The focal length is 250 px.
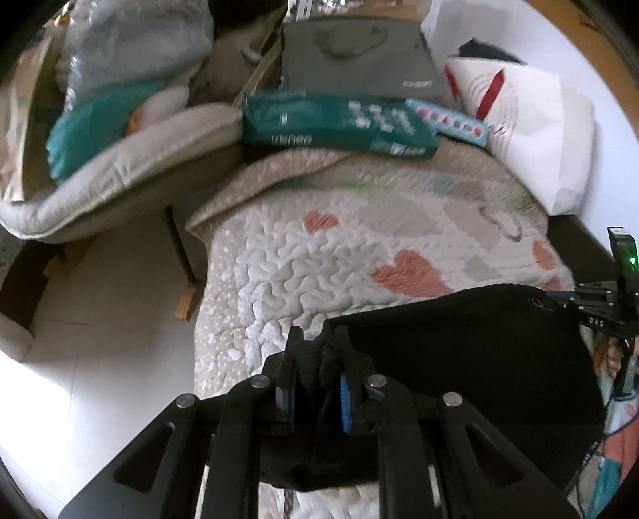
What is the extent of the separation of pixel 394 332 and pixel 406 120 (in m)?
0.40

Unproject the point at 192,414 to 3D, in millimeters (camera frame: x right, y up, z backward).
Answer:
(-40, -46, -60)

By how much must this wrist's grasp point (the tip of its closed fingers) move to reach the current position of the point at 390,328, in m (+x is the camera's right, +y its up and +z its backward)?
(0.046, -0.003, -0.017)

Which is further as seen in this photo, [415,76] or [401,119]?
[415,76]

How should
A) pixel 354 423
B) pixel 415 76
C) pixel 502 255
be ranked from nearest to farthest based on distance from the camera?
pixel 354 423 → pixel 502 255 → pixel 415 76

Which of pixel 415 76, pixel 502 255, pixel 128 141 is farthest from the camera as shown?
pixel 415 76

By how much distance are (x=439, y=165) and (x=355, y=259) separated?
1.013ft

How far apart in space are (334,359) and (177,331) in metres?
0.57

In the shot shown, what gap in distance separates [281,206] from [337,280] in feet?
0.45

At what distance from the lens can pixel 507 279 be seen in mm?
273

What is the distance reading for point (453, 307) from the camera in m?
0.16

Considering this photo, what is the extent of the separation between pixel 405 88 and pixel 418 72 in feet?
0.23

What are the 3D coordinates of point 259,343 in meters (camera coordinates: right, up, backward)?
(-0.053, -0.067, -0.208)

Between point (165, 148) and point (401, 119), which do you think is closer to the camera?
point (165, 148)

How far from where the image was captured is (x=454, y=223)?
35.2 centimetres

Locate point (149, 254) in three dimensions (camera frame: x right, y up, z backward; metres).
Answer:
(-0.541, 0.045, -0.653)

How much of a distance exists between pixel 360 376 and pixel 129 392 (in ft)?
2.04

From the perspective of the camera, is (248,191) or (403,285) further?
(248,191)

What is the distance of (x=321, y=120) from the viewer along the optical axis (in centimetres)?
32.9

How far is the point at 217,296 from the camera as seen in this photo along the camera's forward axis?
249 millimetres

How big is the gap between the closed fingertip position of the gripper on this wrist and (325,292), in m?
0.11

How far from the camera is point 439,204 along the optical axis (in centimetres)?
38.3

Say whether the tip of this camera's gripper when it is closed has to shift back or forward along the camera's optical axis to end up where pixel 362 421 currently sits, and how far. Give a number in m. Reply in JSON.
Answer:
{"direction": "back", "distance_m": 0.068}

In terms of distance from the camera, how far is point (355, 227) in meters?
0.31

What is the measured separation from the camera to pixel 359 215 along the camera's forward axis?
325 mm

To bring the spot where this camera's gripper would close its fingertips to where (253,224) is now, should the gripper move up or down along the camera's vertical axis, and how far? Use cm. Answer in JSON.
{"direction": "up", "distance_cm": 9.0}

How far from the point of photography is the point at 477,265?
30.1 centimetres
